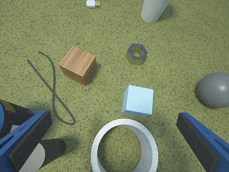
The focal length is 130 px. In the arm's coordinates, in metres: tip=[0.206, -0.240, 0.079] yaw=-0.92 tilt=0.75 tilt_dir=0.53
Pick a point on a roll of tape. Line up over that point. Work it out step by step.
Roll of tape: pixel (145, 141)
Going straight down, the gripper lands at: (107, 124)
Error right in the image ≈ 0.060 m
Error up in the image ≈ -0.022 m
Image right, in the arm's axes = (cos(yaw), sin(yaw)) = (cos(-0.92), sin(-0.92)) = (0.606, -0.796)
Image up, in the arm's axes = (-sin(yaw), cos(yaw)) = (0.796, 0.606)
Move = error right * image right + error up * image up = 0.060 * (0.606, -0.796) + (-0.022) * (0.796, 0.606) = (0.019, -0.061) m
Goal = tip + move = (0.206, -0.240) + (0.019, -0.061) = (0.225, -0.301) m
Distance to move = sqrt(0.019^2 + (-0.061)^2) = 0.064 m
Lined up already (within 0.02 m)? 0.064 >= 0.02, so no
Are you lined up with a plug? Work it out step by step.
Plug: pixel (92, 4)
Going straight down, the gripper lands at: (107, 124)
Error right in the image ≈ -0.042 m
Error up in the image ≈ 0.280 m
Image right, in the arm's axes = (cos(yaw), sin(yaw)) = (cos(-0.92), sin(-0.92)) = (0.606, -0.796)
Image up, in the arm's axes = (-sin(yaw), cos(yaw)) = (0.796, 0.606)
Move = error right * image right + error up * image up = -0.042 * (0.606, -0.796) + 0.280 * (0.796, 0.606) = (0.197, 0.203) m
Goal = tip + move = (0.206, -0.240) + (0.197, 0.203) = (0.403, -0.037) m
Distance to move = sqrt(0.197^2 + 0.203^2) = 0.283 m
Lined up (within 0.02 m)? 0.283 >= 0.02, so no
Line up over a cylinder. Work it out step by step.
Cylinder: pixel (44, 154)
Going straight down, the gripper lands at: (107, 124)
Error right in the image ≈ -0.063 m
Error up in the image ≈ -0.032 m
Image right, in the arm's axes = (cos(yaw), sin(yaw)) = (cos(-0.92), sin(-0.92)) = (0.606, -0.796)
Image up, in the arm's axes = (-sin(yaw), cos(yaw)) = (0.796, 0.606)
Move = error right * image right + error up * image up = -0.063 * (0.606, -0.796) + (-0.032) * (0.796, 0.606) = (-0.064, 0.031) m
Goal = tip + move = (0.206, -0.240) + (-0.064, 0.031) = (0.142, -0.209) m
Distance to move = sqrt((-0.064)^2 + 0.031^2) = 0.071 m
Lined up already (within 0.02 m)? 0.071 >= 0.02, so no
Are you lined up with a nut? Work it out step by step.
Nut: pixel (138, 51)
Going straight down, the gripper lands at: (107, 124)
Error right in the image ≈ 0.066 m
Error up in the image ≈ 0.157 m
Image right, in the arm's axes = (cos(yaw), sin(yaw)) = (cos(-0.92), sin(-0.92)) = (0.606, -0.796)
Image up, in the arm's axes = (-sin(yaw), cos(yaw)) = (0.796, 0.606)
Move = error right * image right + error up * image up = 0.066 * (0.606, -0.796) + 0.157 * (0.796, 0.606) = (0.165, 0.043) m
Goal = tip + move = (0.206, -0.240) + (0.165, 0.043) = (0.371, -0.197) m
Distance to move = sqrt(0.165^2 + 0.043^2) = 0.171 m
Lined up (within 0.02 m)? 0.171 >= 0.02, so no
